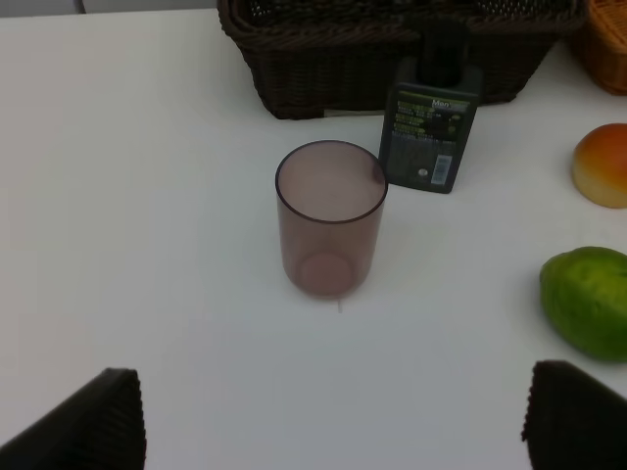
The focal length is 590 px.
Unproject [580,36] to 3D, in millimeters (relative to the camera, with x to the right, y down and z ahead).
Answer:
(258, -199, 591)

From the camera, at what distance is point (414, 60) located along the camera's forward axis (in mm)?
425

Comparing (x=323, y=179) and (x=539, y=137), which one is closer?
(x=323, y=179)

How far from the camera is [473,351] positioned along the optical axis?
0.401 meters

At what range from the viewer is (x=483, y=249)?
1.490 feet

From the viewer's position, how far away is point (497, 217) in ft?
1.555

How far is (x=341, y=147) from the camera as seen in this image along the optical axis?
1.237 feet

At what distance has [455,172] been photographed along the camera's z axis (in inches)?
18.16

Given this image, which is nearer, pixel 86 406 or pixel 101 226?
pixel 86 406

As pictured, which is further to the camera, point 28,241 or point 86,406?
point 28,241

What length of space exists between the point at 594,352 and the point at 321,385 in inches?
6.87

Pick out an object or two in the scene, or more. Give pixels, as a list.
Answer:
- mauve cup (330, 218)

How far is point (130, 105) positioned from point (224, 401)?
29.4 centimetres

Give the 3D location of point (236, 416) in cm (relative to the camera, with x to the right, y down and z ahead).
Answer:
(-5.0, 10.9, 36.5)

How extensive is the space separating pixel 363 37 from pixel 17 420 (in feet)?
1.136

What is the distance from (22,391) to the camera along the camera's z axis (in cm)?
36.9

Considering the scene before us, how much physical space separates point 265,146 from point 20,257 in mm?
208

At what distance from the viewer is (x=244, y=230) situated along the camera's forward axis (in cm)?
45.4
